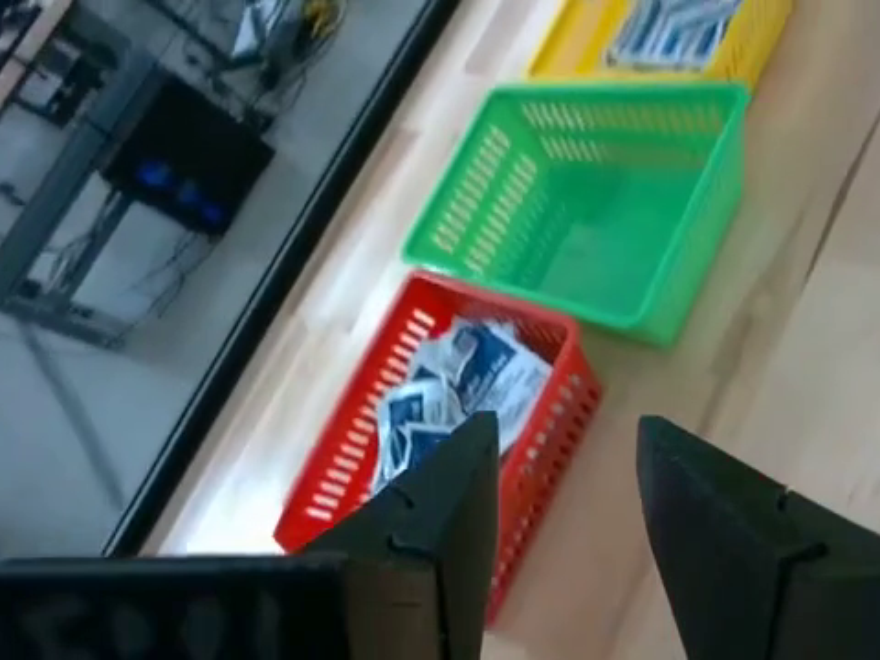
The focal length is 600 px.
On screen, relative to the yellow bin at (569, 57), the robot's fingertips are lower.
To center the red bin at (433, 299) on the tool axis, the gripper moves 0.05 m left and 0.03 m down.
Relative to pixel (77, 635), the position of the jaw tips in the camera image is higher.
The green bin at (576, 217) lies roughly 0.24 m from the fingertips.
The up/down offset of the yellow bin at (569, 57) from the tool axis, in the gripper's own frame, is 0.09 m up.
